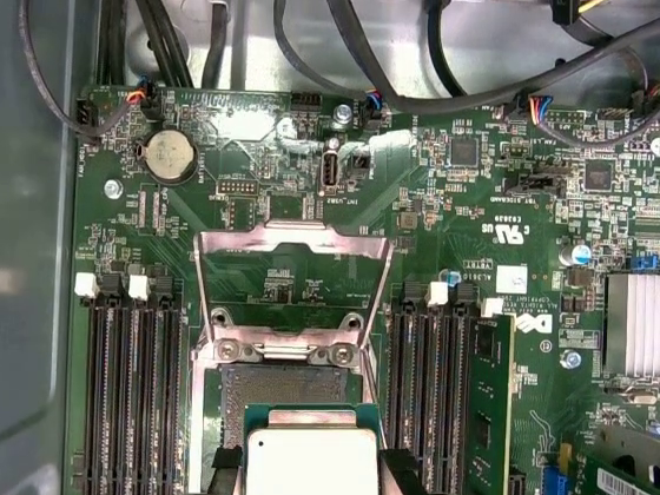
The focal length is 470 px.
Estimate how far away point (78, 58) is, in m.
0.191
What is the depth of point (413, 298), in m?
0.177
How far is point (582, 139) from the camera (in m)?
0.195
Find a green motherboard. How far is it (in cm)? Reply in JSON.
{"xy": [477, 206], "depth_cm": 19.4}
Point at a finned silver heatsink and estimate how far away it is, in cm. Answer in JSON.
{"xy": [632, 332], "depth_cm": 18.2}
